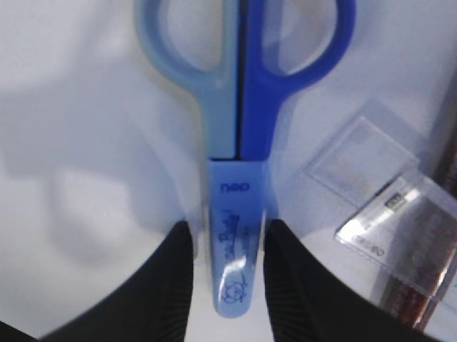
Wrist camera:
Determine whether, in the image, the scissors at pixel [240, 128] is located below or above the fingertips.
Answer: Above.
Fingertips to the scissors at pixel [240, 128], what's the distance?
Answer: Approximately 1.6 in.
